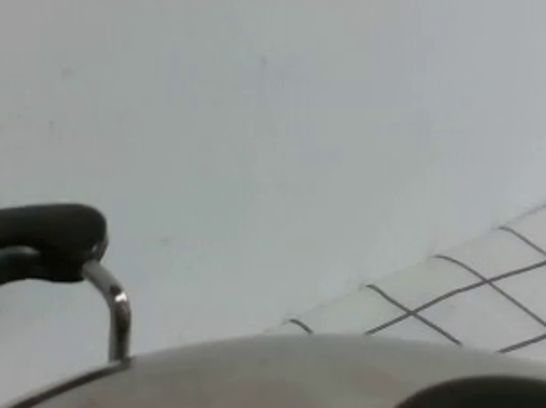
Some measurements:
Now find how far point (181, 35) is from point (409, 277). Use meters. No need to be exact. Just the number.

0.21

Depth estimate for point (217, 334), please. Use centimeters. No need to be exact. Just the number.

50

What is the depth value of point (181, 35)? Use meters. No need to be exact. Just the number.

0.42

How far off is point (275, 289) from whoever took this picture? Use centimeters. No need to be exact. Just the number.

52

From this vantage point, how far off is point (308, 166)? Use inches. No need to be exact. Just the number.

20

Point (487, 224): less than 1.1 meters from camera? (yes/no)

yes

